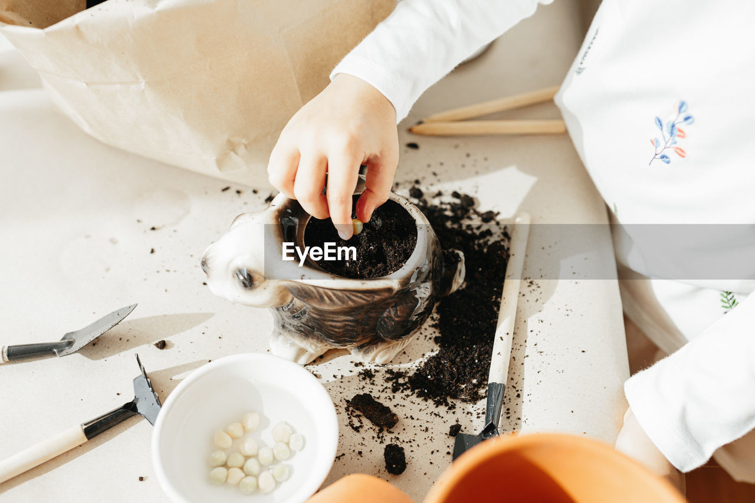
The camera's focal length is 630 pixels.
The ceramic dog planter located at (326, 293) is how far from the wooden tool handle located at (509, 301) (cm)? A string stretched from the wooden tool handle located at (509, 301) to the ceramic dog planter located at (326, 293) would measure 15.6 cm.
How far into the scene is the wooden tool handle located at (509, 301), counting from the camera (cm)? From where the picture was taken, the wooden tool handle located at (509, 301) is about 48.4 cm away.
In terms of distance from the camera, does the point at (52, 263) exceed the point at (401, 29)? yes
